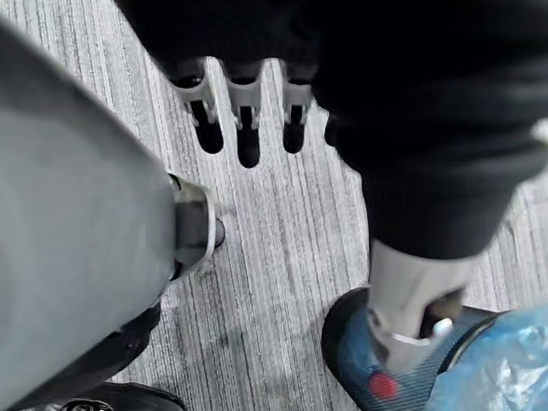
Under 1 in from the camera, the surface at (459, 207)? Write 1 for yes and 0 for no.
0
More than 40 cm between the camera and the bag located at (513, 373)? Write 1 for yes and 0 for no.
0
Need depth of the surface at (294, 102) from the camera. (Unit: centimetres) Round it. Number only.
15
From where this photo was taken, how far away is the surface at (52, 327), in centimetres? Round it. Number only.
7
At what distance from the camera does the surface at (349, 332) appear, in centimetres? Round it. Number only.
39
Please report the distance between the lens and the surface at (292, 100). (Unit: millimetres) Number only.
150
